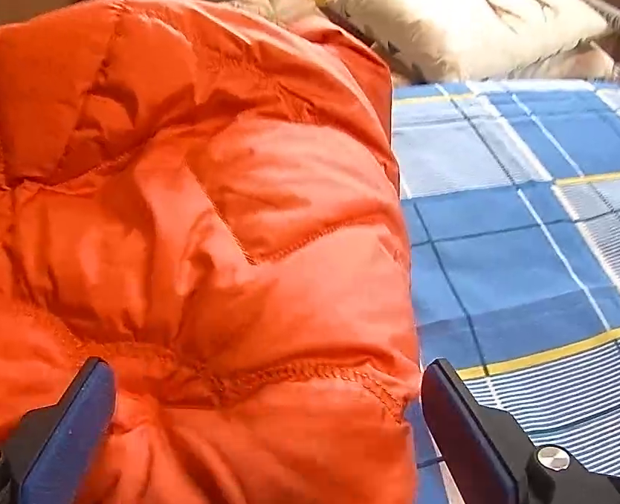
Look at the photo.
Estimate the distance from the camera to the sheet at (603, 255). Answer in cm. 30.0 centimetres
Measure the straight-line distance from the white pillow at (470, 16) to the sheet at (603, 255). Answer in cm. 53.8 centimetres
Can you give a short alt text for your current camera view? Orange quilted garment on blue plaid bedding
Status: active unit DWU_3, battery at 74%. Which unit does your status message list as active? The active unit is DWU_3.
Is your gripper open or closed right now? Wide open
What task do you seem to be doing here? I seem to be handling or folding a puffy piece of clothing on a bed.
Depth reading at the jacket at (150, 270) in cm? 11.9 centimetres
